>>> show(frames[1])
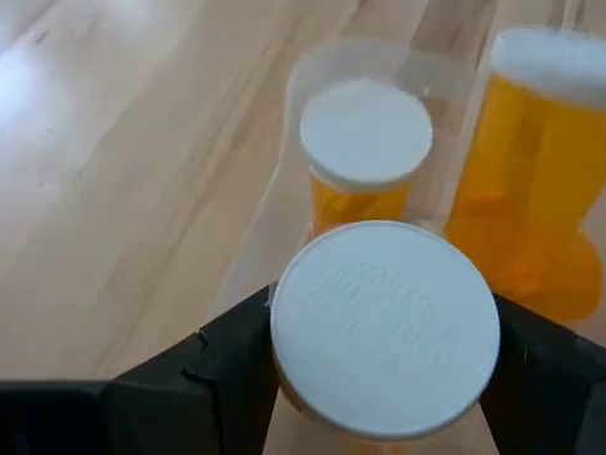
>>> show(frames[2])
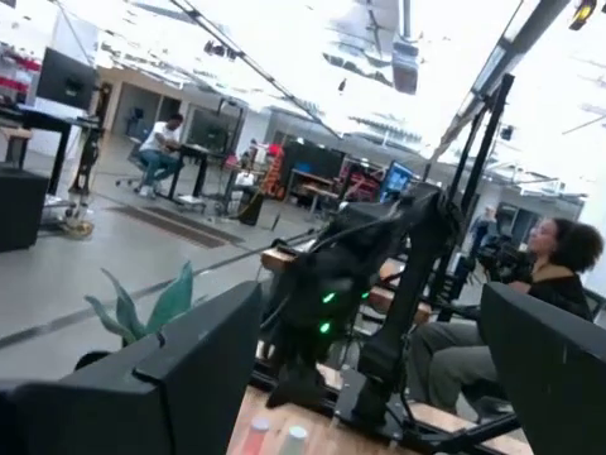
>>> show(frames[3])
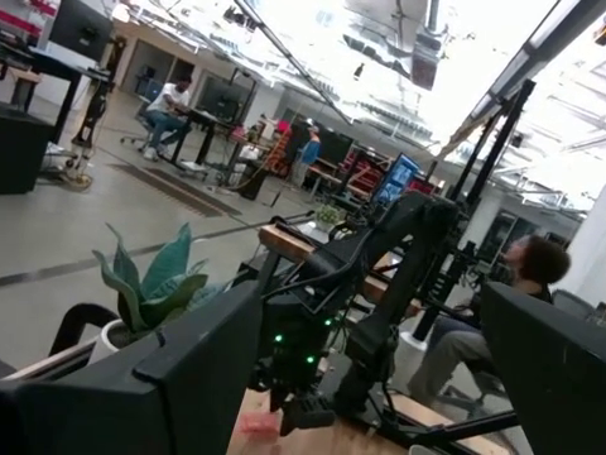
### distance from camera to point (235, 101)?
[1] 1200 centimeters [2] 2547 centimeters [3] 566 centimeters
[3] 566 centimeters

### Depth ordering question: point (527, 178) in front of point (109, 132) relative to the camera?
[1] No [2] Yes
[2] Yes

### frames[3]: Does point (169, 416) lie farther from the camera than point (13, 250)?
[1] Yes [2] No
[2] No

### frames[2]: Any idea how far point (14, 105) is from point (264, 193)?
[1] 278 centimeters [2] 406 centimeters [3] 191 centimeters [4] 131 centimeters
[1] 278 centimeters

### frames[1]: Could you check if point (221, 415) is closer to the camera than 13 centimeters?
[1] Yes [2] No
[1] Yes

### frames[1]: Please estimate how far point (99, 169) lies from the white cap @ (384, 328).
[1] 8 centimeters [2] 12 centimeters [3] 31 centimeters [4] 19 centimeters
[4] 19 centimeters

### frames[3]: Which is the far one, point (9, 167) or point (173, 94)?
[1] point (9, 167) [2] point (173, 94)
[2] point (173, 94)

